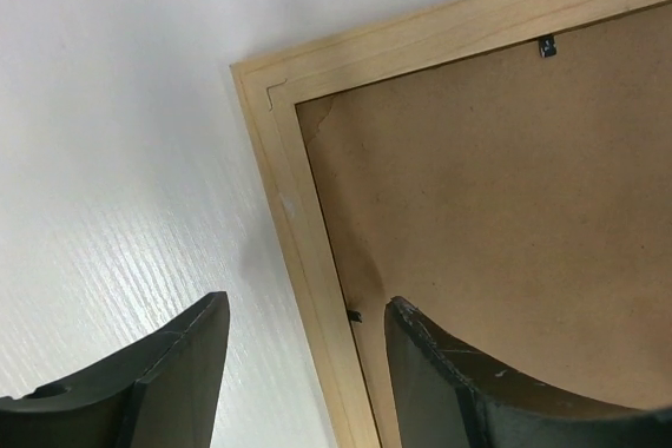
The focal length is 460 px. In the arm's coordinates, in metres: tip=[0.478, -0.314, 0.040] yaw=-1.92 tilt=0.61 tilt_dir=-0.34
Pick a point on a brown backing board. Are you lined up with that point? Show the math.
Brown backing board: pixel (495, 184)
Going straight down, the gripper lands at: (304, 295)
Offset right in the image ≈ 0.061 m
Offset up in the image ≈ 0.038 m
Image right, in the arm's axes = (cos(yaw), sin(yaw)) = (cos(-1.92), sin(-1.92)) = (-0.342, -0.940)
Image up, in the arm's axes = (-sin(yaw), cos(yaw)) = (0.940, -0.342)
Move = offset right × image right + offset up × image up = 0.061 × (-0.342, -0.940) + 0.038 × (0.940, -0.342) = (0.015, -0.070) m
New position = tip + move = (0.478, -0.314) + (0.015, -0.070) = (0.493, -0.384) m
Length of the move = √(0.015² + (-0.070)²) = 0.072 m
Lined up (within 0.02 m)? 0.072 ≥ 0.02, so no
